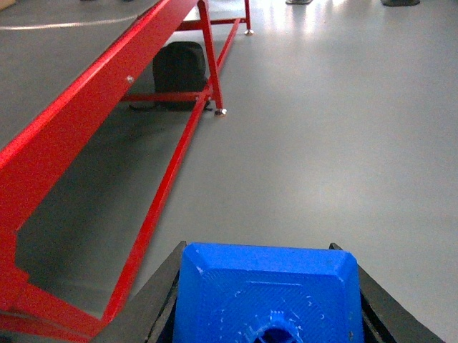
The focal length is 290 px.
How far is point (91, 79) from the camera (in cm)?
64.1
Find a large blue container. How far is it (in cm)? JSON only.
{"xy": [244, 294], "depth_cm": 6.5}
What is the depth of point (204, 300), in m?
0.07
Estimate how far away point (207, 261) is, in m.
0.07
